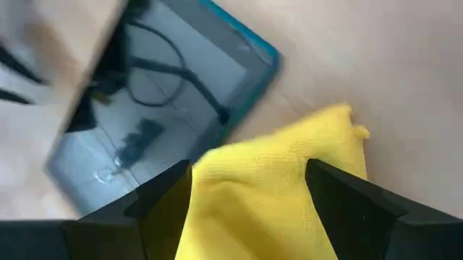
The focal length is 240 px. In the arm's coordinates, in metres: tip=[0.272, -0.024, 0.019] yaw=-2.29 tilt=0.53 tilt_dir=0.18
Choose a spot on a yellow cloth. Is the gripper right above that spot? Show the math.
Yellow cloth: pixel (253, 221)
Spot straight below the gripper: (258, 169)
Error right in the image ≈ -0.003 m
Error up in the image ≈ -0.028 m
Image right, in the arm's axes = (cos(yaw), sin(yaw)) = (cos(-2.29), sin(-2.29)) = (-0.659, -0.752)
Image up, in the arm's axes = (-sin(yaw), cos(yaw)) = (0.752, -0.659)
Move = error right × image right + error up × image up = -0.003 × (-0.659, -0.752) + (-0.028) × (0.752, -0.659) = (-0.019, 0.021) m
New position = tip + move = (0.272, -0.024) + (-0.019, 0.021) = (0.253, -0.003) m
Distance to move = √((-0.019)² + 0.021²) = 0.028 m
Lined up (within 0.02 m)? 0.028 ≥ 0.02, so no
